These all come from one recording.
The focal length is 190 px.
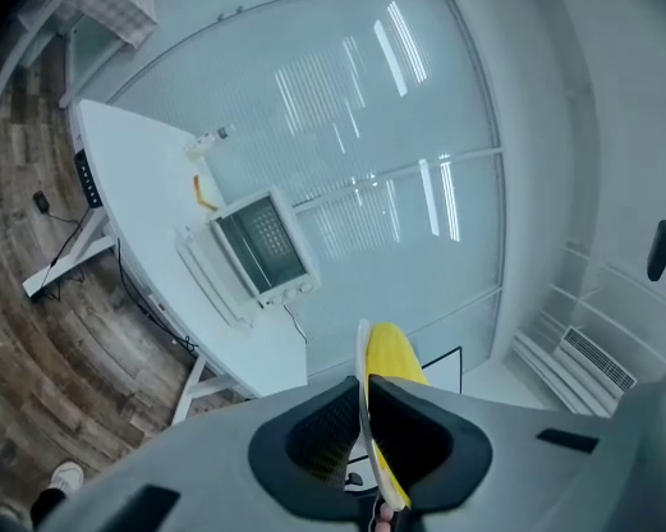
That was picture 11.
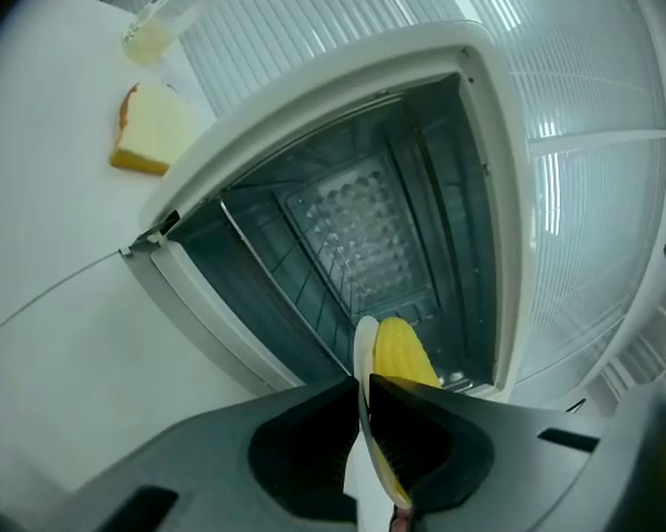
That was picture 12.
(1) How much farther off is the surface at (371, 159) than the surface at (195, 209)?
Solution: about 167 millimetres
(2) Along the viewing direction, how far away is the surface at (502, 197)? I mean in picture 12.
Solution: about 84 millimetres
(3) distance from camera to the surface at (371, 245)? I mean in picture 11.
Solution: about 1062 millimetres
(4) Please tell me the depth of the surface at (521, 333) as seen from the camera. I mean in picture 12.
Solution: about 123 millimetres
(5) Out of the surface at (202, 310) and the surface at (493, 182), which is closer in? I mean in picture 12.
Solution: the surface at (493, 182)
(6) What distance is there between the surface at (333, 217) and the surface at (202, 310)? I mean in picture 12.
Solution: about 258 millimetres
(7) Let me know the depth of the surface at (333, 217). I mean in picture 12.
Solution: about 347 millimetres
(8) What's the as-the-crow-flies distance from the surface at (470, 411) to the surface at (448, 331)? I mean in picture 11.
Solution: about 1685 millimetres
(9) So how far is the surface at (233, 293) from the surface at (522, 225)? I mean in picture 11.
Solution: about 1912 millimetres
